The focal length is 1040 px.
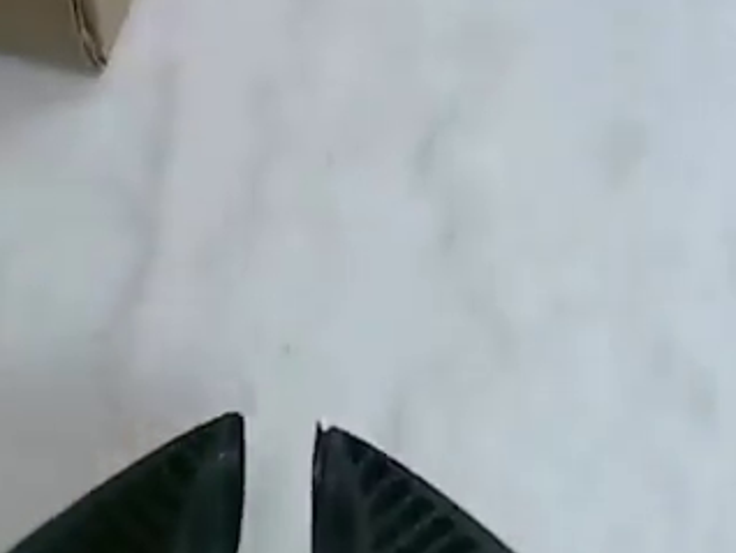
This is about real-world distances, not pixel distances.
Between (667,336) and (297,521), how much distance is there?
6.9 cm

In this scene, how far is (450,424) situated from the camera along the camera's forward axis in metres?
0.17

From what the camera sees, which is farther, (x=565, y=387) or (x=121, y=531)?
(x=565, y=387)

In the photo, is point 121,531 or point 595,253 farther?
point 595,253

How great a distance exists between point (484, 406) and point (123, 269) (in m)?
0.06

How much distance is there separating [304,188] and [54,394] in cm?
5.2

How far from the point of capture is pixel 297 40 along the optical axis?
17.8 centimetres

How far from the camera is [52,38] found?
0.553ft

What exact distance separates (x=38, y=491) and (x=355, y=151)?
0.243 feet

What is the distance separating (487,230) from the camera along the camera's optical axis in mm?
175

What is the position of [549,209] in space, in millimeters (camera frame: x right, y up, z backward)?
(31, 11, -178)

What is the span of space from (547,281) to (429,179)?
26 millimetres

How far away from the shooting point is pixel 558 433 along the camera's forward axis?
0.556 ft

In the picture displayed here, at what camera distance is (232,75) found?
176 millimetres

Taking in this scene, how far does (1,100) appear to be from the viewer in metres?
0.17

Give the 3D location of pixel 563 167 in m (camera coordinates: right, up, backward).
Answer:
(0.033, 0.019, -0.180)

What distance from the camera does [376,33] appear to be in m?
0.18

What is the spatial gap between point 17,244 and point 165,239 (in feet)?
0.08

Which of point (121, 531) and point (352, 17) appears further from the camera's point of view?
point (352, 17)

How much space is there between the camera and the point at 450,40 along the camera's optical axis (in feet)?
0.60

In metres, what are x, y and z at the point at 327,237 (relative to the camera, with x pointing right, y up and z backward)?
(-0.007, 0.006, -0.170)
